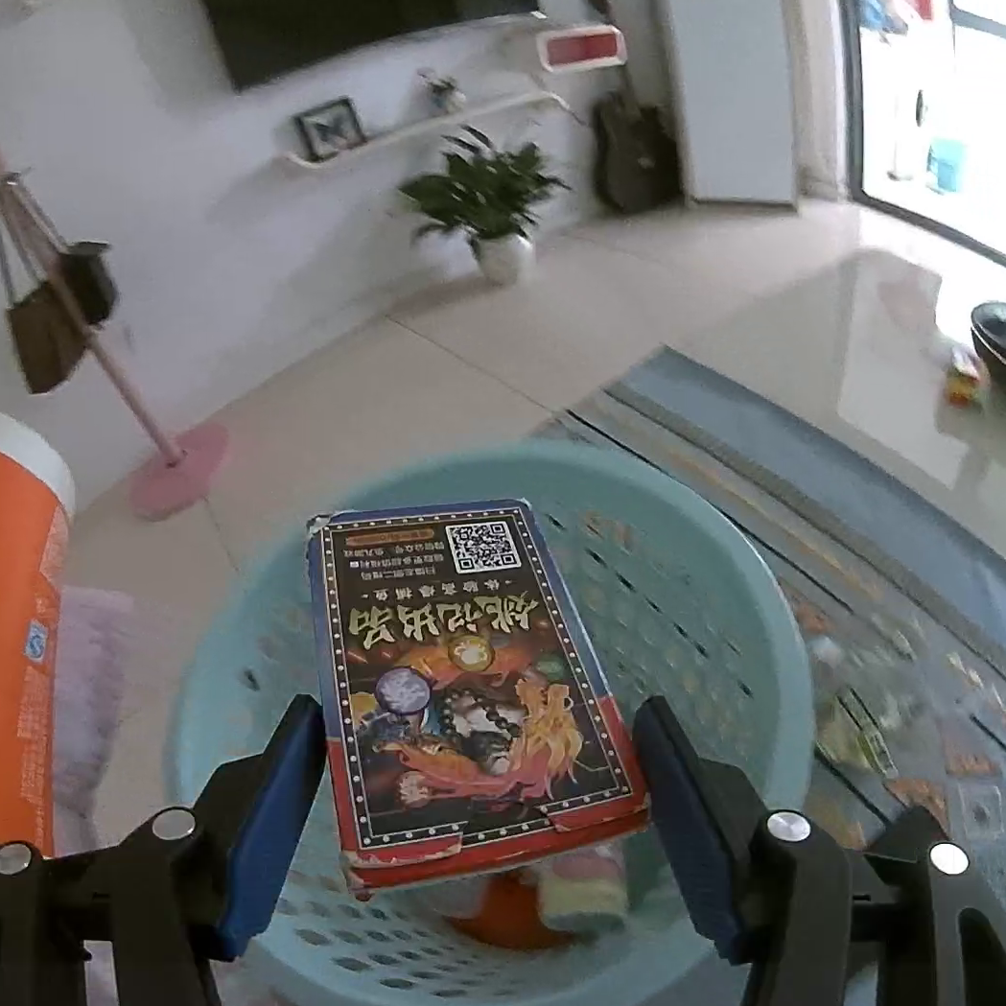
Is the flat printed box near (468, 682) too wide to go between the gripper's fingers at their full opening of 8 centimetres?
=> no
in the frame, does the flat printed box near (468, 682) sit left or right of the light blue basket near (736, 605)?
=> left
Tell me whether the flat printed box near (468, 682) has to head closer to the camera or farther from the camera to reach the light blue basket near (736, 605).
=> farther
